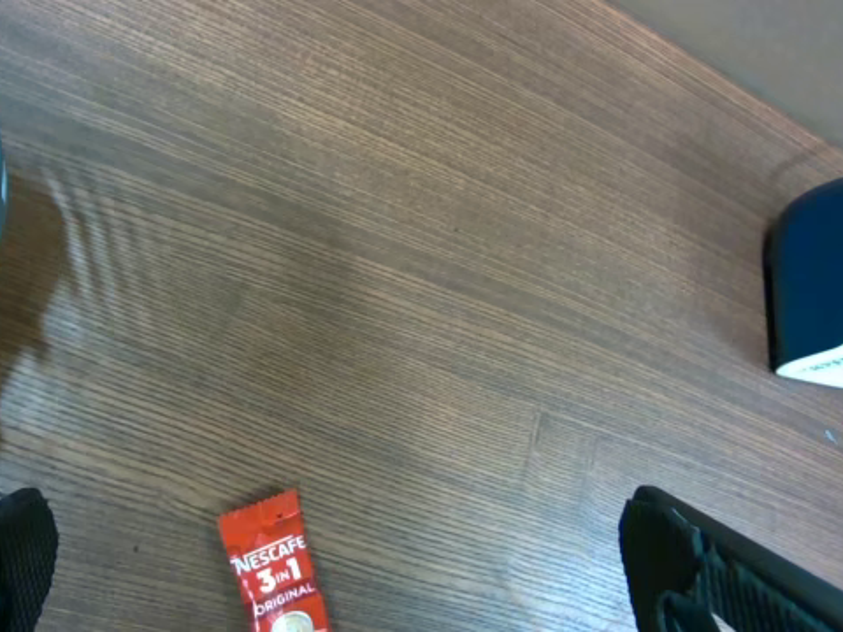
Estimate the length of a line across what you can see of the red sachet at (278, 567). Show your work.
Actual span ≈ 3.0 cm
Edges: (237, 577), (310, 560)
Span in pixels = √((310 - 237)² + (577 - 560)²) = 75 px
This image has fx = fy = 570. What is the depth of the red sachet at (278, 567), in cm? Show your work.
Distance = focal length · actual span / span in pixels = 570 · 3.0 / 75 = 22.8 cm
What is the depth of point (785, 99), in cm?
40.3
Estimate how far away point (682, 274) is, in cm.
34.8
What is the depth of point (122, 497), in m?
0.226
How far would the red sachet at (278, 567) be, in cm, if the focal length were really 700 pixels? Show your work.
Distance = focal length · actual span / span in pixels = 700 · 3.0 / 75 = 28.0 cm
